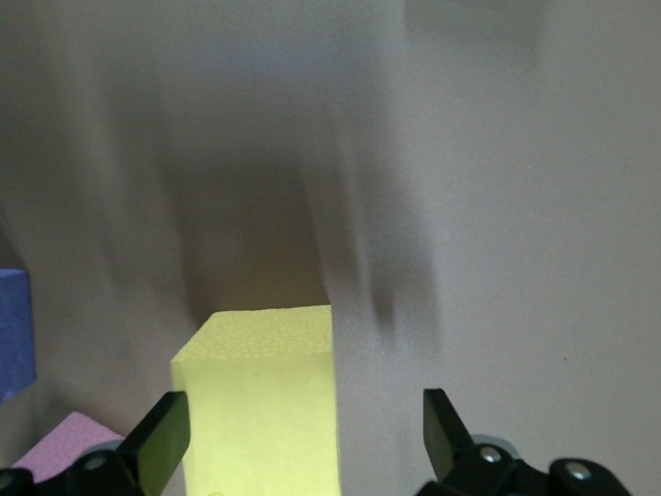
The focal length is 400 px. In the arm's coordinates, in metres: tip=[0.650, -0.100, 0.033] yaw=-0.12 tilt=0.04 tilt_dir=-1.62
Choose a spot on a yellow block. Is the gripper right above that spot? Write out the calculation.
Yellow block: at (257, 403)
Spot straight below the gripper: (306, 395)
Offset right in the picture ≈ -0.016 m
Offset up in the picture ≈ 0.009 m
Picture right, in the arm's axes = (cos(yaw), sin(yaw)) = (cos(-0.12), sin(-0.12)) = (0.993, -0.120)
Picture up, in the arm's axes = (-sin(yaw), cos(yaw)) = (0.120, 0.993)
Move = offset right × picture right + offset up × picture up = -0.016 × (0.993, -0.120) + 0.009 × (0.120, 0.993) = (-0.015, 0.011) m
Goal = tip + move = (0.650, -0.100) + (-0.015, 0.011) = (0.635, -0.089) m
Length of the move = √((-0.015)² + 0.011²) = 0.019 m
Lined up (within 0.02 m)? 0.019 < 0.02, so yes
